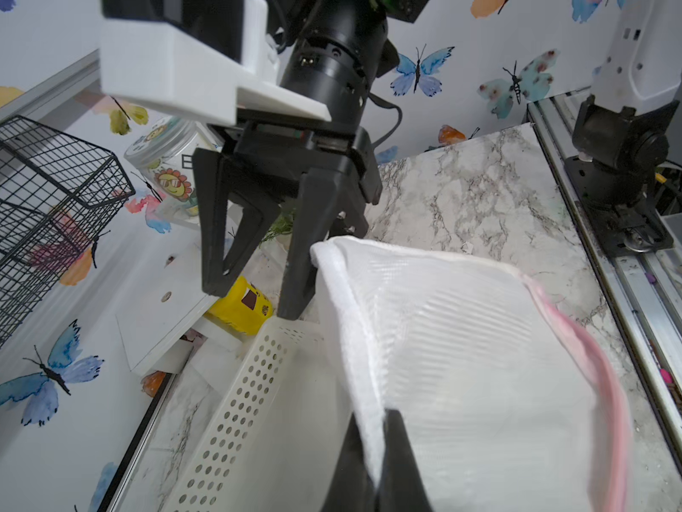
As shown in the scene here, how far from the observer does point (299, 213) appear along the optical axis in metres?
0.14

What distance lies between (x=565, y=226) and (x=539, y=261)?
0.244ft

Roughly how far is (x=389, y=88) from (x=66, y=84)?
0.57 m

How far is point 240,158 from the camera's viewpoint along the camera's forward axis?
16.9 centimetres

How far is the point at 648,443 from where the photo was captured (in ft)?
0.79

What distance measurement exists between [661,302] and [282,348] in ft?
1.65

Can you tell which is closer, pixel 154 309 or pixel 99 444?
pixel 154 309

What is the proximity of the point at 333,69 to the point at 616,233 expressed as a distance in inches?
16.90

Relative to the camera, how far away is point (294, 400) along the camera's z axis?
16.88 inches

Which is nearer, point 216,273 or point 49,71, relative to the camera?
point 216,273

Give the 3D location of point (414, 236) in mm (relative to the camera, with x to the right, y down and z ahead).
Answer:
(140, -34, 523)

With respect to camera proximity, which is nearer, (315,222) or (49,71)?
(315,222)

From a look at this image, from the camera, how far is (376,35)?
179 mm

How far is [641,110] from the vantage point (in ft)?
0.89

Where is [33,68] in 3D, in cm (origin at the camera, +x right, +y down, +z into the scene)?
(-46.4, -26.8, 49.9)

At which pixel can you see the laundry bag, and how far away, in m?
(468, 354), 0.112 m

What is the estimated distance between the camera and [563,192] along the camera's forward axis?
449mm

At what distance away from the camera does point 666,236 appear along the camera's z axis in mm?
320
